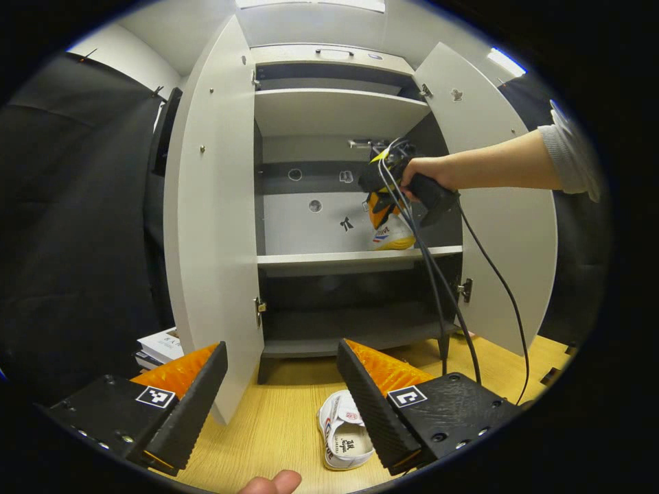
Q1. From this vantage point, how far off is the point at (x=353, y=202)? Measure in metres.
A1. 0.654 metres

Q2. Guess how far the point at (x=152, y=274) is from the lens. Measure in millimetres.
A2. 640 millimetres

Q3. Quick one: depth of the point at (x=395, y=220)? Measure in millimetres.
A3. 406 millimetres

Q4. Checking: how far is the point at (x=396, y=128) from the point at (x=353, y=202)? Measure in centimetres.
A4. 31.2 centimetres

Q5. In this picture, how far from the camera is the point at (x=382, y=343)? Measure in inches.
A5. 15.1 inches

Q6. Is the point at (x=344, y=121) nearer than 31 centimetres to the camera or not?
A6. no

